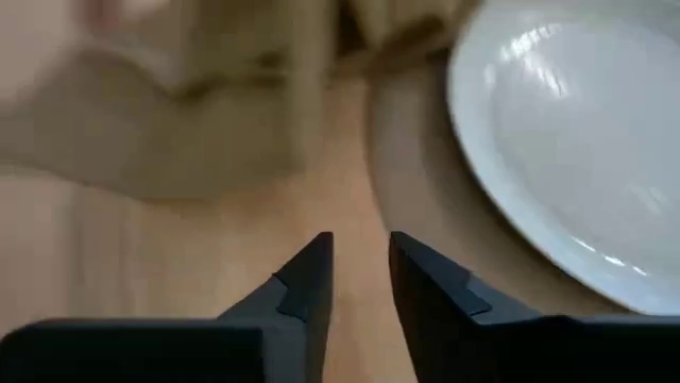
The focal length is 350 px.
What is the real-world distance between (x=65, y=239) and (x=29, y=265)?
0.021 meters

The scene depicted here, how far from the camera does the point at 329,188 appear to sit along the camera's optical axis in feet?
0.710

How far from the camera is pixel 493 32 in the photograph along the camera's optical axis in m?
0.270

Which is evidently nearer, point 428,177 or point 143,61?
point 428,177

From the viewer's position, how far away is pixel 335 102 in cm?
24.9

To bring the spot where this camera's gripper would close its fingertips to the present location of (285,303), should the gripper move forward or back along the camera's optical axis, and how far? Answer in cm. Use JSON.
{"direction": "back", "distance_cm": 4.7}

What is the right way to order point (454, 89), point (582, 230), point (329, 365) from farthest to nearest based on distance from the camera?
1. point (454, 89)
2. point (582, 230)
3. point (329, 365)

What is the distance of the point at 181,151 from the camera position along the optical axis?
0.227 m

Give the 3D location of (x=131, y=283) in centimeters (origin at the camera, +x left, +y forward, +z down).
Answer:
(11.4, 18.7, 5.0)

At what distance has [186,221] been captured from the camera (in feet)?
0.671

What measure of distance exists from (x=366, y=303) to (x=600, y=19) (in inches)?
12.71

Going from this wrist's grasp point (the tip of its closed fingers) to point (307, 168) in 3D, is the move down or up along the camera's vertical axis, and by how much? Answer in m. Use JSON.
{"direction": "up", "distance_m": 0.034}

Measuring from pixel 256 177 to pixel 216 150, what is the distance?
0.035 metres

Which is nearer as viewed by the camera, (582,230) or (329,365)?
(329,365)

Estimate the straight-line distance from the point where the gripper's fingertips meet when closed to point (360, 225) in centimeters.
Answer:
9.7

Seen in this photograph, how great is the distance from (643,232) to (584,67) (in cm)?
13.8

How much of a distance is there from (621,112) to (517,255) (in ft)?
0.484

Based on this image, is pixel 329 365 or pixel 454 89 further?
pixel 454 89

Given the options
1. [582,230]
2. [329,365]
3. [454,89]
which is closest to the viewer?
[329,365]

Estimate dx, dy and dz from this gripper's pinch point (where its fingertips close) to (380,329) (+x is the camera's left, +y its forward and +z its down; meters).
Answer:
(-0.011, 0.070, 0.053)

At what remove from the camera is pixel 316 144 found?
232 millimetres

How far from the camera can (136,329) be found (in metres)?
0.034

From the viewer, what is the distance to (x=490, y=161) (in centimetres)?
21.9

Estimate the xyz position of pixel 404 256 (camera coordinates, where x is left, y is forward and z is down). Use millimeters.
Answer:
(-16, 88, 16)

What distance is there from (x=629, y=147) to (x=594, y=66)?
0.078 metres

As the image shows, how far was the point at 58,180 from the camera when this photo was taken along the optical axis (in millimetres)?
215

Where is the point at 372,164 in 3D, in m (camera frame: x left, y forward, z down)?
(-0.021, 0.225, -0.018)
